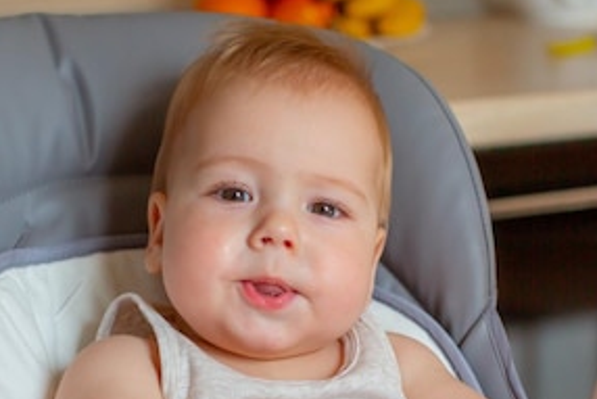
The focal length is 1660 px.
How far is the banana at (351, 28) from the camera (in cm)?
215.8
